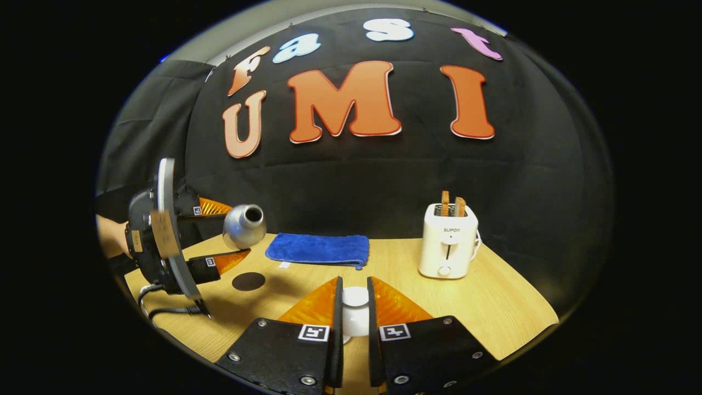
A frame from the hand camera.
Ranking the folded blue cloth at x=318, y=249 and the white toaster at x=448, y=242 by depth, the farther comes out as the folded blue cloth.
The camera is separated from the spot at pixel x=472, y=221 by two hundred ninety millimetres.
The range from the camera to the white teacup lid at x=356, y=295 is one hundred seventeen millimetres.
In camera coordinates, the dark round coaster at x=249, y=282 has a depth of three hundred fifty-five millimetres.
